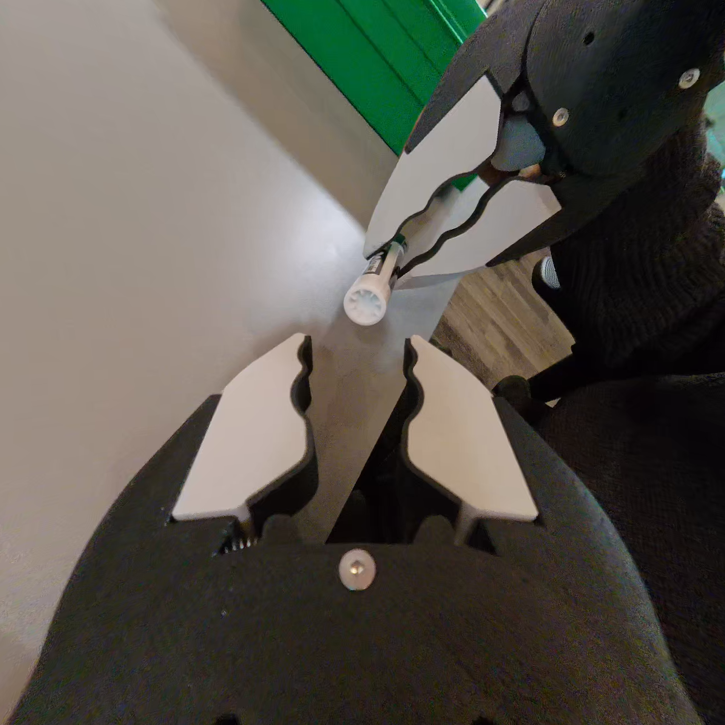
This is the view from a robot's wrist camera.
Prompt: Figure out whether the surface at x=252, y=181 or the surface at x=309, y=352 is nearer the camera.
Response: the surface at x=309, y=352

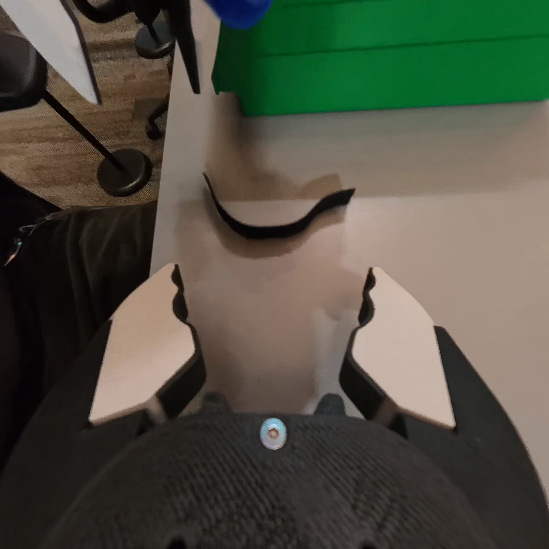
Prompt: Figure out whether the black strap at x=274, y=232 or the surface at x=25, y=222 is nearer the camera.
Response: the black strap at x=274, y=232

